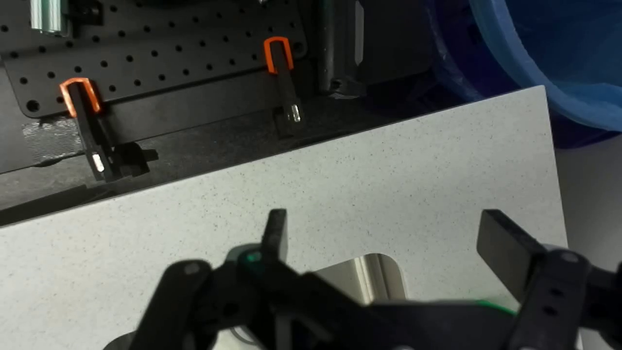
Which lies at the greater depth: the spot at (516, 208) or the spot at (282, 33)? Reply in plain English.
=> I think the spot at (516, 208).
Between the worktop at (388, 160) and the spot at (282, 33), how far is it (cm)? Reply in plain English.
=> The distance is about 19.8 centimeters.
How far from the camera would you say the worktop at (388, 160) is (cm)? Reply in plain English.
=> The camera is 44.7 centimeters from the worktop at (388, 160).
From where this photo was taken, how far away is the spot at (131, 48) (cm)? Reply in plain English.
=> Looks like 37.4 centimeters.
